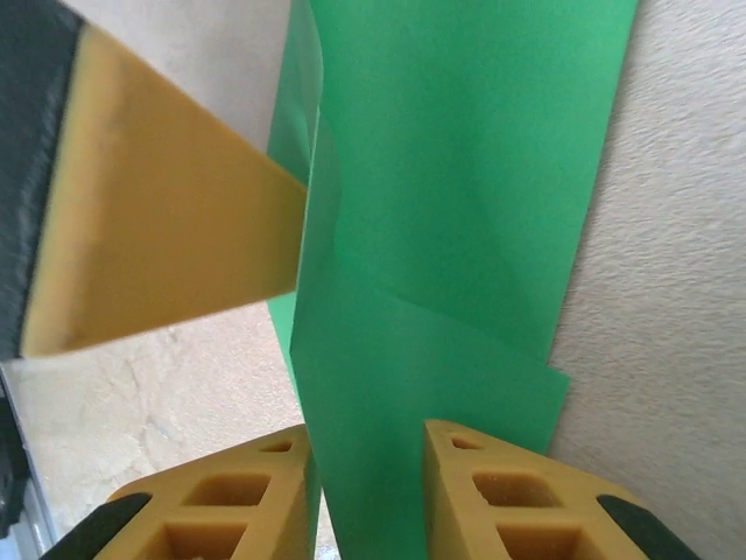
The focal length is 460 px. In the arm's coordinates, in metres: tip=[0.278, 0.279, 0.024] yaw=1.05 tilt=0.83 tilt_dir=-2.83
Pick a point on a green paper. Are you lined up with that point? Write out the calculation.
Green paper: pixel (457, 145)
Where the gripper would land, going straight down: (373, 442)
Gap right in the picture ≈ 0.015 m
Gap up in the picture ≈ 0.062 m
Picture right, in the arm's axes = (cos(yaw), sin(yaw)) = (cos(1.05), sin(1.05)) = (0.498, 0.867)
Picture up, in the arm's axes = (-sin(yaw), cos(yaw)) = (-0.867, 0.498)
Move = gap right · picture right + gap up · picture up = 0.015 · (0.498, 0.867) + 0.062 · (-0.867, 0.498) = (-0.046, 0.044) m
Goal = tip + move = (0.278, 0.279) + (-0.046, 0.044) = (0.232, 0.323) m
Length of the move = √((-0.046)² + 0.044²) = 0.064 m
Lined up (within 0.02 m)? 0.064 ≥ 0.02, so no
